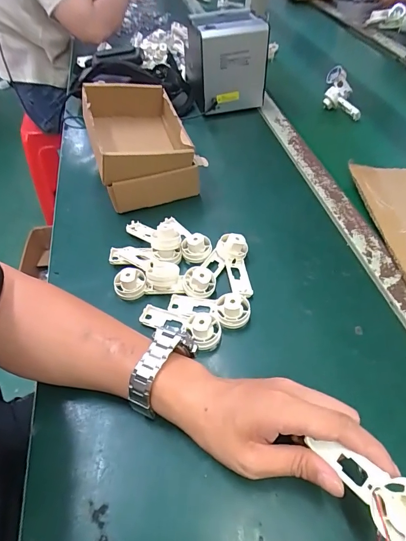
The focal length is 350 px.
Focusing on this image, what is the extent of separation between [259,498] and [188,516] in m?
0.06

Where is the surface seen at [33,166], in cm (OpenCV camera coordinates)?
(-64.5, -39.7, 134.0)

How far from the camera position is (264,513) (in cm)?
27.9

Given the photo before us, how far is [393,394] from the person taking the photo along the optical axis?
13.49 inches

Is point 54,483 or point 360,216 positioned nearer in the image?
point 54,483

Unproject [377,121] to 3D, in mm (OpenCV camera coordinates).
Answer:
(422, -361, 865)

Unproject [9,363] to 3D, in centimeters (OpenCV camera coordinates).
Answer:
(-19.2, 9.2, 34.4)

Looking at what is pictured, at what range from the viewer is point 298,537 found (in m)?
0.27

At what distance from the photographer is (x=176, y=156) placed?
49.5 cm

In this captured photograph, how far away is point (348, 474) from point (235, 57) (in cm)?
68.3

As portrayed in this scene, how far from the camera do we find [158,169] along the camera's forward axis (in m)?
0.50

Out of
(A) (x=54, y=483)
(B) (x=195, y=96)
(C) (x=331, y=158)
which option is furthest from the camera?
(C) (x=331, y=158)

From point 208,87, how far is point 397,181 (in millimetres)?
428

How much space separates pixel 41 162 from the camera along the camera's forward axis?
1.33 meters

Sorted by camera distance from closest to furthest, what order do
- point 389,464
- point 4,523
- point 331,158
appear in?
point 389,464 < point 4,523 < point 331,158

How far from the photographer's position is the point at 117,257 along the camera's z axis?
0.46 meters

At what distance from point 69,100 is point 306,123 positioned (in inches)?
21.32

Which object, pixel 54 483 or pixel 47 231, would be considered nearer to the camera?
pixel 54 483

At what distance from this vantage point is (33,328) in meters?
0.33

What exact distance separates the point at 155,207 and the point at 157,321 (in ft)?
0.67

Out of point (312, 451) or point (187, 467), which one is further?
point (187, 467)

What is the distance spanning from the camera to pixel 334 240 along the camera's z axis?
0.48m

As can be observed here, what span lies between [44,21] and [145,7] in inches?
15.57
